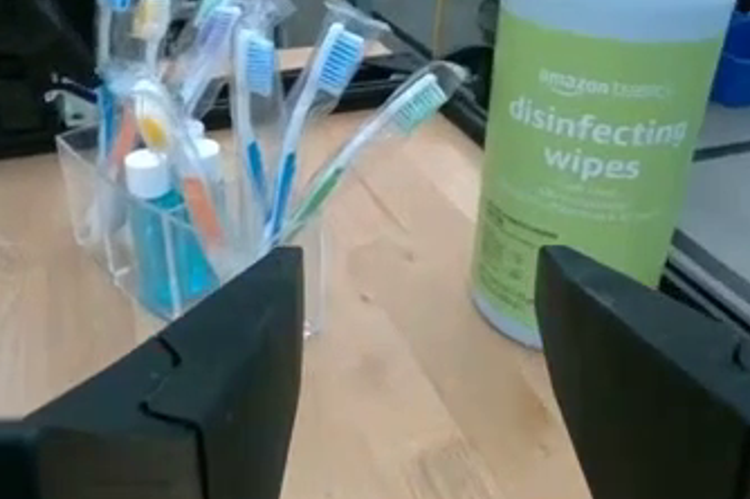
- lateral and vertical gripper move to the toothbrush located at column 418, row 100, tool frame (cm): 2.2 right, then 4.3 down
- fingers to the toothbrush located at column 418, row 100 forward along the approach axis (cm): 23.3
